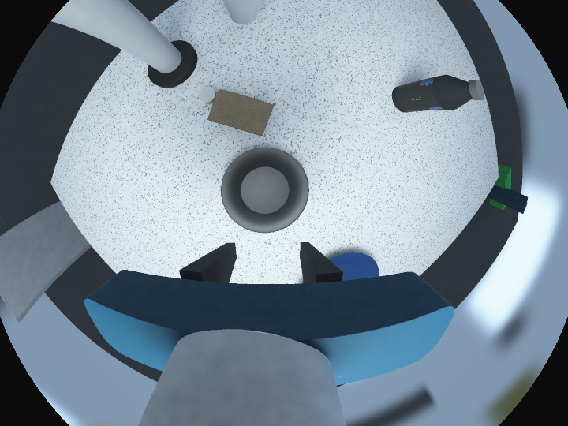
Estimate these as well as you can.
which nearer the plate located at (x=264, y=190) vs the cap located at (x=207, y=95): the cap
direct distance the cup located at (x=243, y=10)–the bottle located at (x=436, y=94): 31.7 cm
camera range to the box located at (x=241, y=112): 24.6 cm
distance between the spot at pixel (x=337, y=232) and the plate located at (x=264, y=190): 16.8 cm
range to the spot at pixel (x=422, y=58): 24.4 cm
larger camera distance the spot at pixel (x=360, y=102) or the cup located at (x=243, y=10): the spot at pixel (x=360, y=102)
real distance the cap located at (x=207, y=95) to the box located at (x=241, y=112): 6.3 cm
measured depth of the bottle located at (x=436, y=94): 17.6 cm
